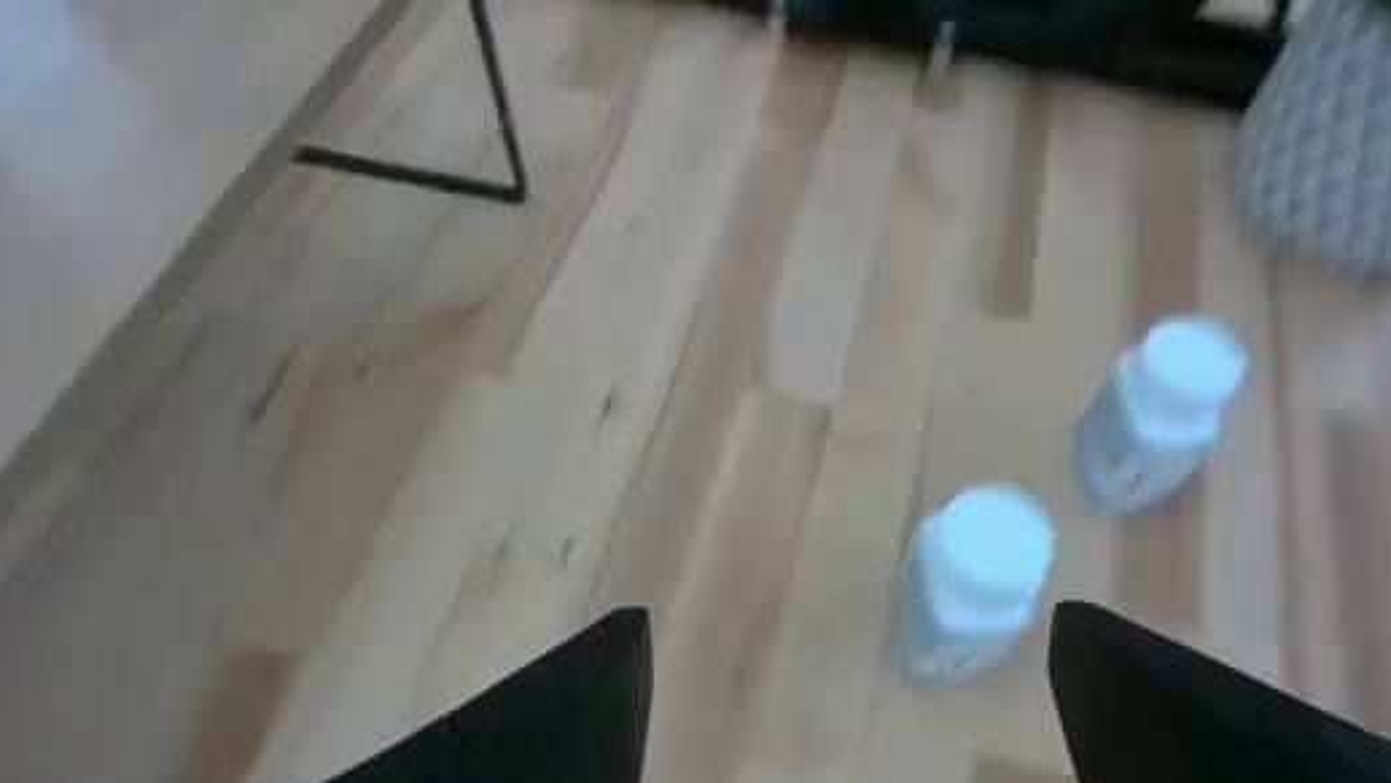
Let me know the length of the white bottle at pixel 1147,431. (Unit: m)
0.094 m
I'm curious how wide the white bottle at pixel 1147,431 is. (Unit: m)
0.048 m
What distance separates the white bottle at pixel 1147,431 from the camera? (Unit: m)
0.351 m
